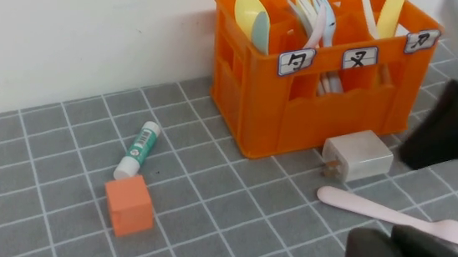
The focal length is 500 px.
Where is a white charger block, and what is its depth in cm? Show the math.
Location: (360, 155)
Endpoints: (327, 162), (388, 149)
Apparent size = sqrt((388 - 327)^2 + (162 - 149)^2) = 62 px
Real size ≈ 6.3 cm
Distance = focal length * real size / apparent size = 500 * 6.3 / 62 = 50.8 cm
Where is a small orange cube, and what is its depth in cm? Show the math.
Location: (128, 196)
Endpoints: (124, 179), (135, 232)
Apparent size = sqrt((135 - 124)^2 + (232 - 179)^2) = 54 px
Real size ≈ 5.1 cm
Distance = focal length * real size / apparent size = 500 * 5.1 / 54 = 47.2 cm
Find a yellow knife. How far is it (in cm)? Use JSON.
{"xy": [388, 21], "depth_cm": 55.1}
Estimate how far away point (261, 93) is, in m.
0.495
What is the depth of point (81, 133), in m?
0.586
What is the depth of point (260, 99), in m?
0.500
